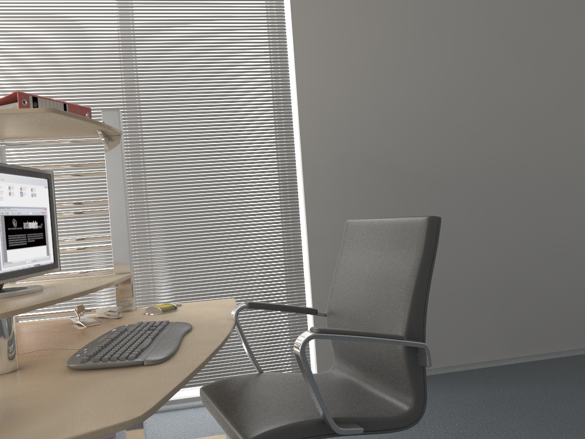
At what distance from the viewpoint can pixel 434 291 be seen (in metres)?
3.26

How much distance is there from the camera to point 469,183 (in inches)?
130

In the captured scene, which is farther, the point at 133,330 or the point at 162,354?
the point at 133,330

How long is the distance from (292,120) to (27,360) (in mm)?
2168

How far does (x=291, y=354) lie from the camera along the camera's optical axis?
3.16 metres

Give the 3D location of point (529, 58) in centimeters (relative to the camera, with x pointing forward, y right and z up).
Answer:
(338, 159, 107)

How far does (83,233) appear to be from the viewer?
9.66 feet

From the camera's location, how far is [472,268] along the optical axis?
3.30 m

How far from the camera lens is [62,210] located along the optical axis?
292cm

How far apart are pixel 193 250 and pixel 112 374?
1.87 meters

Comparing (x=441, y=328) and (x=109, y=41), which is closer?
(x=109, y=41)

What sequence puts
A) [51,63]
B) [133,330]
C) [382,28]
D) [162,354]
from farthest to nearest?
[382,28]
[51,63]
[133,330]
[162,354]

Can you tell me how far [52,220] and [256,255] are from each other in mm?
1454

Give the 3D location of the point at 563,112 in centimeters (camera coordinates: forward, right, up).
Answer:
(343, 183, 72)

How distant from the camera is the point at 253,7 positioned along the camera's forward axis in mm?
3125

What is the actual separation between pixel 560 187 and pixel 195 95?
97.7 inches

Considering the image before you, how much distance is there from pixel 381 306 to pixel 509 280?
7.01 ft

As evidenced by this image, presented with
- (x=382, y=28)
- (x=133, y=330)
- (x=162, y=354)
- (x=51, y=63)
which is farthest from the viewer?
(x=382, y=28)

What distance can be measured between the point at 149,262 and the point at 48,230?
3.98 ft

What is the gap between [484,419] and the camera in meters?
2.51

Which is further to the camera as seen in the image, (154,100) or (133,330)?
(154,100)

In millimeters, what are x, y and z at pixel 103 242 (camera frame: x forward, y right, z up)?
(2964, -1105, -132)

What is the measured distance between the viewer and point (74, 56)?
295 cm
